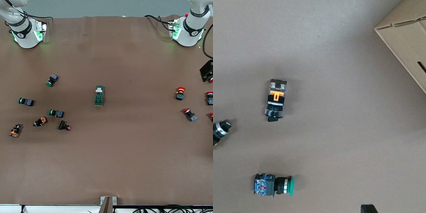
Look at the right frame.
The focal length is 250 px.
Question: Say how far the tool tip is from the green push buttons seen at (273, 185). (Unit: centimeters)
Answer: 34.7

